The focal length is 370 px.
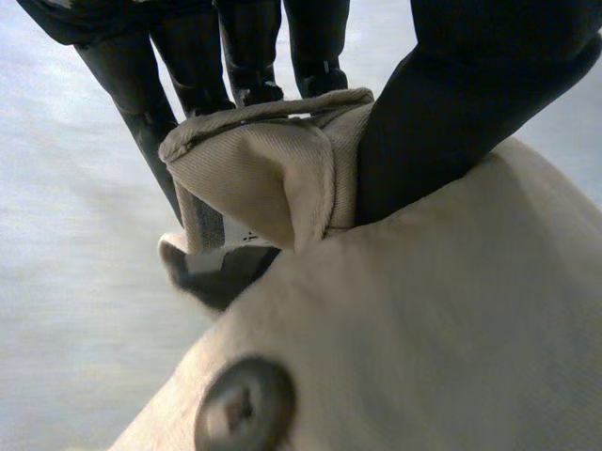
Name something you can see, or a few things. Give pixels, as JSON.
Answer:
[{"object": "button", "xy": [245, 408]}]

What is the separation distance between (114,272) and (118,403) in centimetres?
19.7

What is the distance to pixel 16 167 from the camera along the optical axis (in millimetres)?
634

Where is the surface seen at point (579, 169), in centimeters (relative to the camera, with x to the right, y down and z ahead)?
(68.9, -14.7, 90.6)

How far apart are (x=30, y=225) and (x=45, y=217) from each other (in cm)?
2.4

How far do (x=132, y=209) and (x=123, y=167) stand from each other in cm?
8.9

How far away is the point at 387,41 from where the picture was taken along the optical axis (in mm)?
885

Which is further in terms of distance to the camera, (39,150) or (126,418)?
(39,150)

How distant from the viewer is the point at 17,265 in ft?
1.871

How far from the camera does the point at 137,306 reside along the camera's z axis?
1.907 feet

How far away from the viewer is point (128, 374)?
21.31 inches

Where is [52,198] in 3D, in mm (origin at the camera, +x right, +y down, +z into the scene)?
(-425, -51, 623)

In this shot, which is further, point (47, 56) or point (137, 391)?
point (47, 56)

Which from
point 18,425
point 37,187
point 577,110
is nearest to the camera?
point 18,425

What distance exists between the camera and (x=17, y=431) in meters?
0.490

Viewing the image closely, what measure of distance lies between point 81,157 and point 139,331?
13.33 inches

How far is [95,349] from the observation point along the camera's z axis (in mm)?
546

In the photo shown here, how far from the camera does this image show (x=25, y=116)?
0.676 metres
